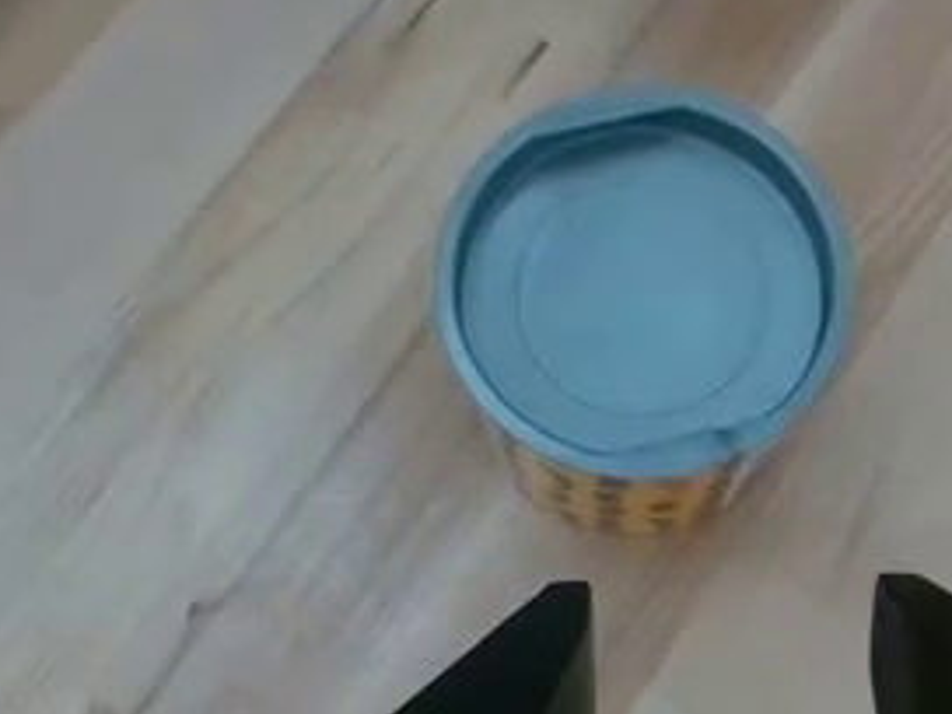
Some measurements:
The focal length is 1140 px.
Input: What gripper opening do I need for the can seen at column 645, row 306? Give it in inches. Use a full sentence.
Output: The real-world width of the can seen at column 645, row 306 is close to 2.5in.
